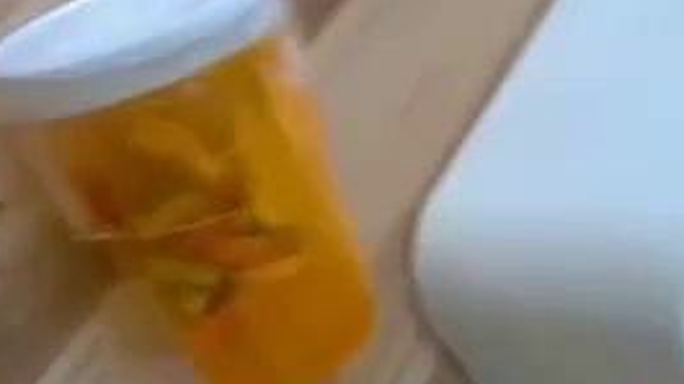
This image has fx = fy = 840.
* **lens-to-pixel (282, 277) distance:** 0.144 m.
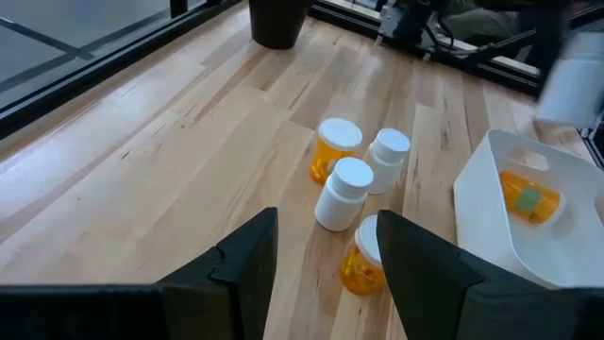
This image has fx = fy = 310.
* **lens-to-pixel (473, 25) distance:** 1.886 m.
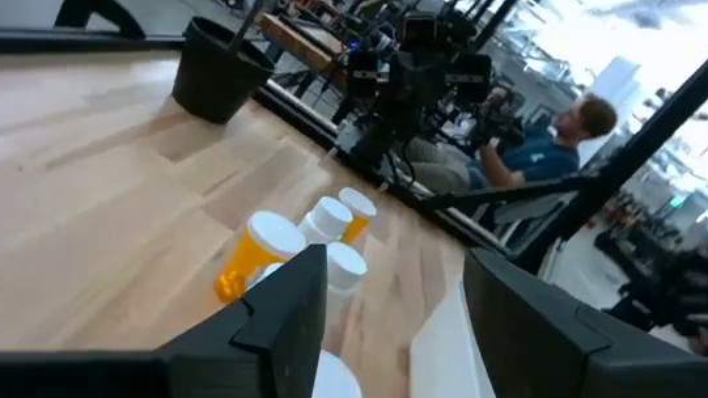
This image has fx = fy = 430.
* **lens-to-pixel (9, 0) distance:** 2.466 m.
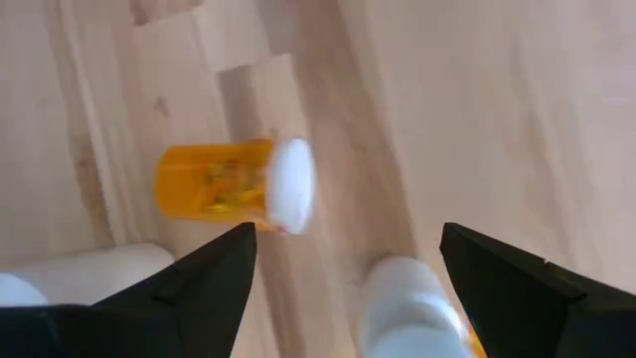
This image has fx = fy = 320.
* **lens-to-pixel (358, 16) distance:** 0.172 m.
